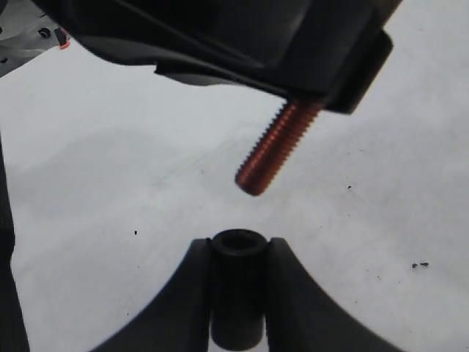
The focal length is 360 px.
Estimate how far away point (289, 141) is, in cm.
7.9
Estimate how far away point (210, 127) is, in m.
0.40
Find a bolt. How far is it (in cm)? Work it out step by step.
Location: (287, 128)
Edges: (244, 191), (306, 100)
Apparent size = √((306 − 244)² + (191 − 100)²) = 110 px
Actual size ≈ 2.5 cm
Depth = focal length × actual size / apparent size = 360 × 2.5 / 110 = 8.2 cm
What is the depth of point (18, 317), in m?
0.32
